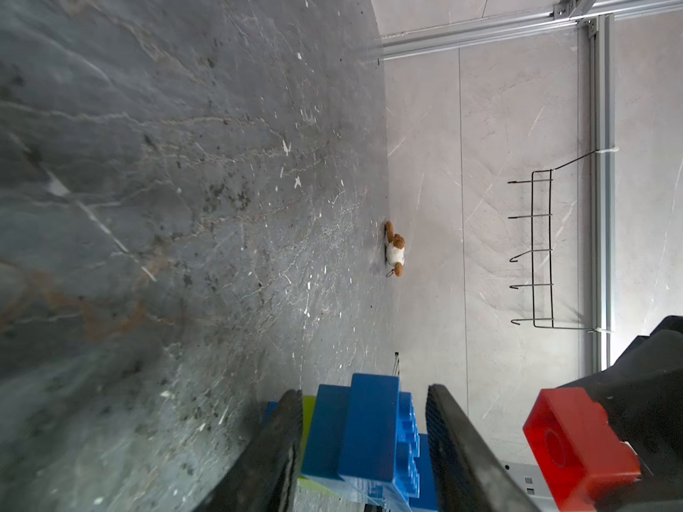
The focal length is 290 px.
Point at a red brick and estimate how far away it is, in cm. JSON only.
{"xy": [577, 448], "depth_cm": 10.4}
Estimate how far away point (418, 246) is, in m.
0.74
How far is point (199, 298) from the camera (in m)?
0.11
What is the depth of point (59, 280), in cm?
7.1
